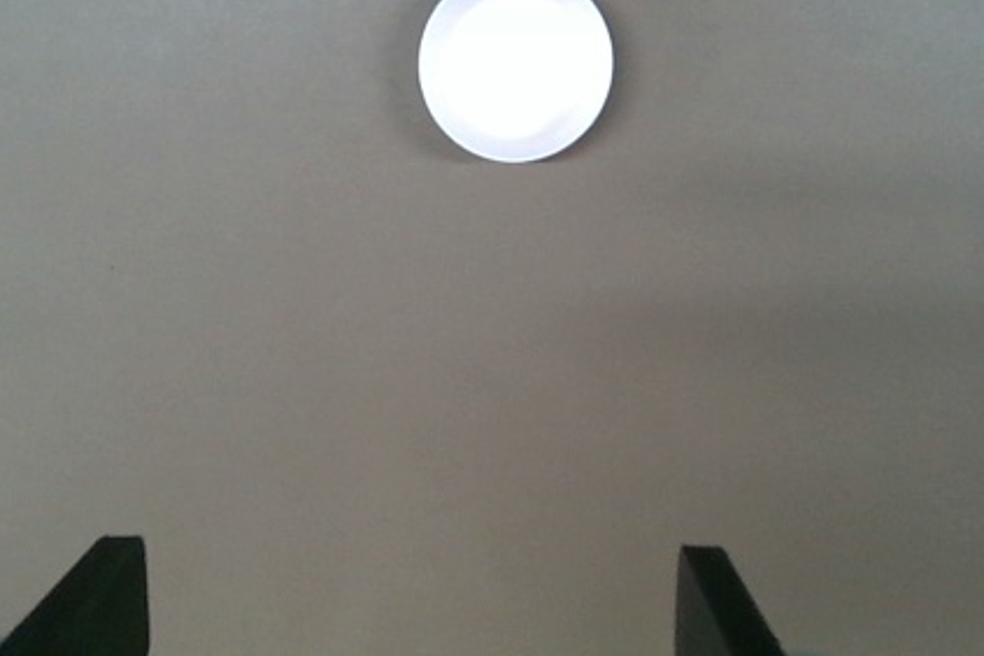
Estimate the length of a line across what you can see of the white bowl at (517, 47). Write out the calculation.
True size ≈ 12.1 cm
Edges: (419, 63), (610, 63)
Apparent size = 610 - 419 = 191 px
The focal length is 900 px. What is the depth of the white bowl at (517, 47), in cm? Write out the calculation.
Distance = focal length × true size / apparent size = 900 × 12.1 / 191 = 57.0 cm
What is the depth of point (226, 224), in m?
0.629
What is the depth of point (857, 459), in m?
0.646
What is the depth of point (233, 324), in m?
0.643
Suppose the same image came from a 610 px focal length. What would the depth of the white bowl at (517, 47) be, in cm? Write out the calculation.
Distance = focal length × true size / apparent size = 610 × 12.1 / 191 = 38.6 cm
